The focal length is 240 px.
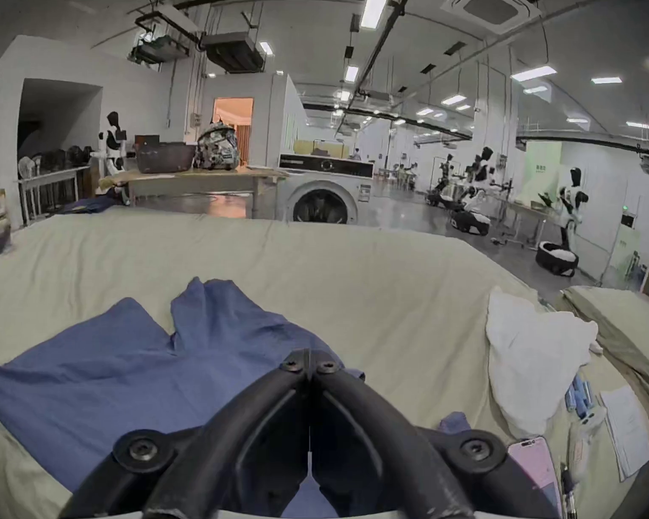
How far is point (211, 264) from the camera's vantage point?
535 mm

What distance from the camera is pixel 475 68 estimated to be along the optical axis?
444.7 centimetres

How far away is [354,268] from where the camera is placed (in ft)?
1.997

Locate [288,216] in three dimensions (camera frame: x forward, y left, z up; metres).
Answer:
(1.503, 0.228, 0.275)

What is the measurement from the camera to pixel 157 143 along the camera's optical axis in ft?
2.881

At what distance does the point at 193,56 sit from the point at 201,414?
23.404 feet

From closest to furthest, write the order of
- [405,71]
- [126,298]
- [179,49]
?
[126,298], [179,49], [405,71]

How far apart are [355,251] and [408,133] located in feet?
24.459

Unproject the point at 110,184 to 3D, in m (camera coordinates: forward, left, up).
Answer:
(0.751, 0.950, 0.321)

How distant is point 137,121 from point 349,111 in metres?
6.019

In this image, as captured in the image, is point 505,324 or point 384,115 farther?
point 384,115

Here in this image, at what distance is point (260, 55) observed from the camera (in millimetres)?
4447

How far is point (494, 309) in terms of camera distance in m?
0.463

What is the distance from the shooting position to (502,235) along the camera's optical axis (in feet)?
12.964

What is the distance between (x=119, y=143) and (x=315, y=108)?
237.34 inches

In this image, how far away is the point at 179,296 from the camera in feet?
1.248

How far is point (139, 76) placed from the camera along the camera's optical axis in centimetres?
330.1

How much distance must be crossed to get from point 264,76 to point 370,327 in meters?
6.863

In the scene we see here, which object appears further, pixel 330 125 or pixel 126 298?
pixel 330 125

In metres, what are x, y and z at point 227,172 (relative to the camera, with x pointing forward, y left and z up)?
(1.111, 0.497, 0.443)

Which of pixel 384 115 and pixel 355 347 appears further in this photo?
pixel 384 115

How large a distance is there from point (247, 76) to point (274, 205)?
5.871 metres

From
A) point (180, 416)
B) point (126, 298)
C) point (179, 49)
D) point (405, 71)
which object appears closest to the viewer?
point (180, 416)
